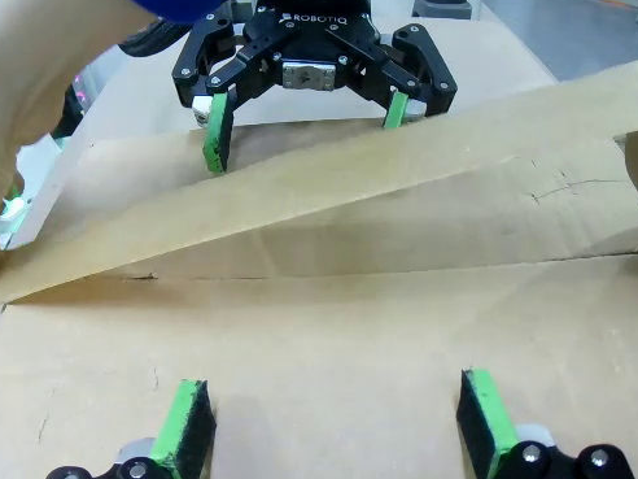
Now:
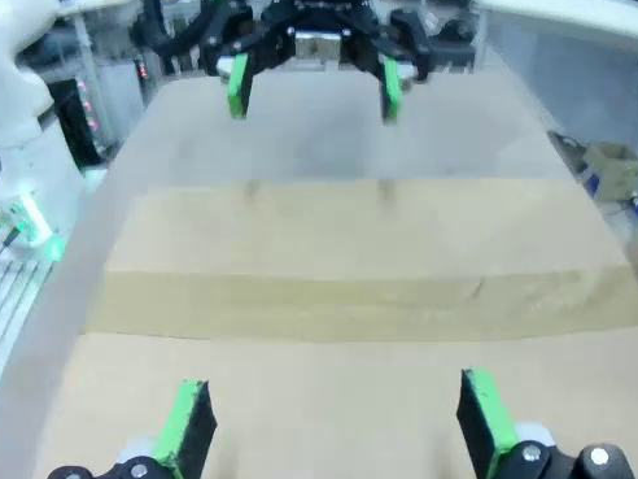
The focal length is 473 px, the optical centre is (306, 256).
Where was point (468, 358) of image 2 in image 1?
[467, 330]
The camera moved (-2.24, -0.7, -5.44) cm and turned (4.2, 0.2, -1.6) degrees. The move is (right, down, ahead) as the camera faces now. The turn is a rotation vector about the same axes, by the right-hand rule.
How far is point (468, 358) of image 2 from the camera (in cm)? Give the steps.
Same point in image 1: (467, 330)
Lens distortion: too large to triangulate
Depth ≈ 31.2 cm
